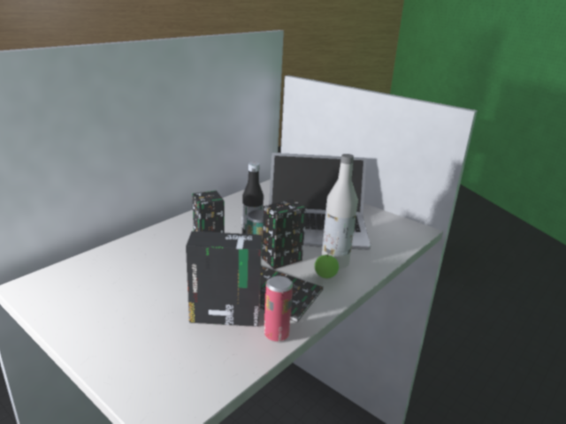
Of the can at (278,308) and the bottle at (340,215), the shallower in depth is the can.
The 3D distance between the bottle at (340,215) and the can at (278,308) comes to 13.4 inches.
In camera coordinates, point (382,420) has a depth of 75.1 inches.
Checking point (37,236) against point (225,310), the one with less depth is point (225,310).
